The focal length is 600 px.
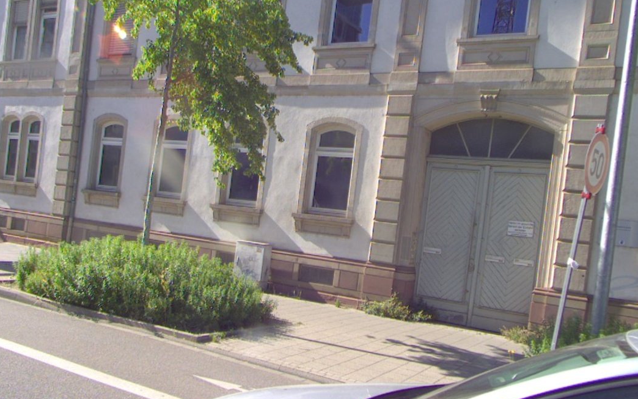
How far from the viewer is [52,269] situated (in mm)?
9293

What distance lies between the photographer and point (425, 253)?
12.6 m

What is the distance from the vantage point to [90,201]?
17175 mm

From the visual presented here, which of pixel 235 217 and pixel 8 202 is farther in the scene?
pixel 8 202

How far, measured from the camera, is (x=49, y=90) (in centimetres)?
1812

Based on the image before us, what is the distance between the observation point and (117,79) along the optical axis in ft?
55.7

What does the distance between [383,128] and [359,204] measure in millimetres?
1628

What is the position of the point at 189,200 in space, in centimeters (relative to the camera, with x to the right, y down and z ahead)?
(-330, 3, 1526)

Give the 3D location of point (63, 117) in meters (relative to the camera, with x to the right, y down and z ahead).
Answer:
(-7.48, -2.29, 17.63)

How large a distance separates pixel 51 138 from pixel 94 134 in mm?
1664

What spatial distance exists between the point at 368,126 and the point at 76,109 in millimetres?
9219

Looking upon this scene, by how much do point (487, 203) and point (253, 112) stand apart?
16.8ft

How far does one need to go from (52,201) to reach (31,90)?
3523mm

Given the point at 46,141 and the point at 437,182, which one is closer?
the point at 437,182

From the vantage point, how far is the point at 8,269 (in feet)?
40.0

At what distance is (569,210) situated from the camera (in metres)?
10.8

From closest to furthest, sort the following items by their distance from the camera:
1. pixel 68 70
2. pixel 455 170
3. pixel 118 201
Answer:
1. pixel 455 170
2. pixel 118 201
3. pixel 68 70

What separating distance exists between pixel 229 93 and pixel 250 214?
4.77 meters

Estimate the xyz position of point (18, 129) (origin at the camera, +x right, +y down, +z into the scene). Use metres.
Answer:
(-9.80, -2.19, 19.56)

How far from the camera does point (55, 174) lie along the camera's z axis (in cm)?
1765

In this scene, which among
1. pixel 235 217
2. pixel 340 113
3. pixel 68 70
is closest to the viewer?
pixel 340 113

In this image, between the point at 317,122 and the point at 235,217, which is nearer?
the point at 317,122

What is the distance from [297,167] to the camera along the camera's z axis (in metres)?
13.8
